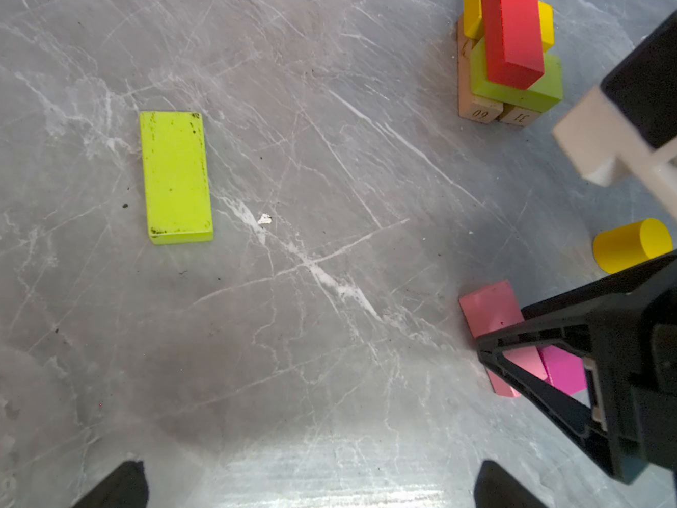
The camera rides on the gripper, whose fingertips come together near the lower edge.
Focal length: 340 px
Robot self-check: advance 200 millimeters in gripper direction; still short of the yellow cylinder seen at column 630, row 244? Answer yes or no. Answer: No.
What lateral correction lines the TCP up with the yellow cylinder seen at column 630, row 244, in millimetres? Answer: Right 218 millimeters.
